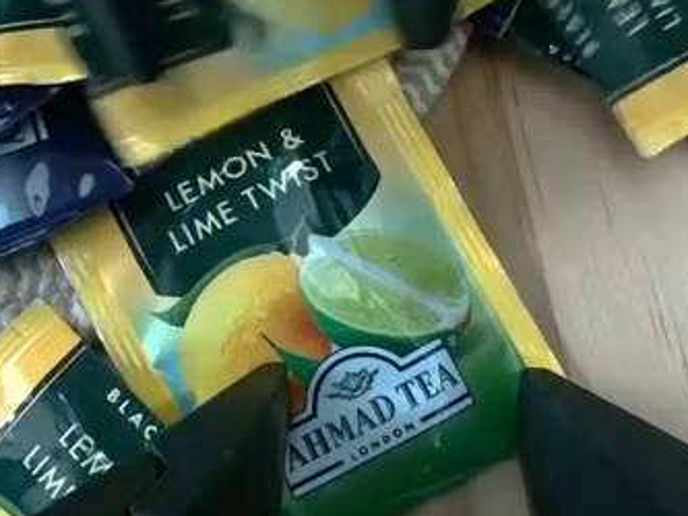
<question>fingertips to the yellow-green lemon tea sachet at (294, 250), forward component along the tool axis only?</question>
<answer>0.5 in along the approach axis.</answer>
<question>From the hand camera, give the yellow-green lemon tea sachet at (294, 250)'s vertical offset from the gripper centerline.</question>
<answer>About 0.9 in up.</answer>
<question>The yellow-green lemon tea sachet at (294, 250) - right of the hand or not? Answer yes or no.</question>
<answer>no</answer>
